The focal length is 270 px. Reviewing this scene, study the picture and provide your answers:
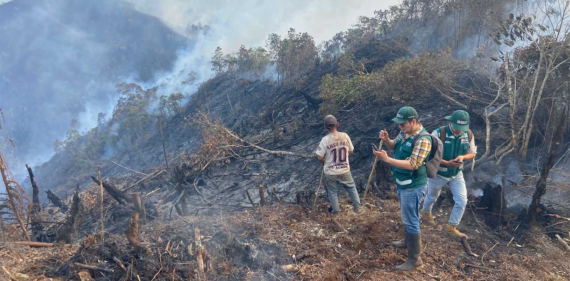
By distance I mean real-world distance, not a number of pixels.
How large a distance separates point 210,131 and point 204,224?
18.1 feet

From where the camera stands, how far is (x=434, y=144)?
2.88 metres

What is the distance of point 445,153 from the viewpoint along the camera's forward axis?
3.45 metres

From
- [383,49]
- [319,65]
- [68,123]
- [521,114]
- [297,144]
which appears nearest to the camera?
[521,114]

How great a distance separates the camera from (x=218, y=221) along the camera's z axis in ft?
15.4

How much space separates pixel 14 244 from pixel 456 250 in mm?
6238

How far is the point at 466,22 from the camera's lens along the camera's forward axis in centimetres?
1166

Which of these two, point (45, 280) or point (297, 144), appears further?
point (297, 144)

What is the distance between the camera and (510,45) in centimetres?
612

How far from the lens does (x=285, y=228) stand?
4.30m

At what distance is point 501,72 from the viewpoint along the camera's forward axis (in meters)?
6.79

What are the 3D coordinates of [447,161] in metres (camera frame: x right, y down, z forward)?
(2.03, 0.26, 3.39)

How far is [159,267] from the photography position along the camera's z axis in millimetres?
3344

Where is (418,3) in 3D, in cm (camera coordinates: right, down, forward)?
(725, -747, 1480)

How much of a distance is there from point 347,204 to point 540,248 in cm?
265

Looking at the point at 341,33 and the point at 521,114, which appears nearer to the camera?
the point at 521,114

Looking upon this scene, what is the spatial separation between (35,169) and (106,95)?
16.3 m

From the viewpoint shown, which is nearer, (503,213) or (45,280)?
(45,280)

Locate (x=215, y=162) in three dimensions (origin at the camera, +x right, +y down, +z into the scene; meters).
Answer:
(-2.27, 0.73, 8.91)

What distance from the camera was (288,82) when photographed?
54.9 ft

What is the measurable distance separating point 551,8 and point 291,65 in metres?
12.7

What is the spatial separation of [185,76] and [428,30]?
26.4 metres

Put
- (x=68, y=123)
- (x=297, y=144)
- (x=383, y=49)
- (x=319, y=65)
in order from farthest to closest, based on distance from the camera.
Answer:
1. (x=68, y=123)
2. (x=319, y=65)
3. (x=383, y=49)
4. (x=297, y=144)
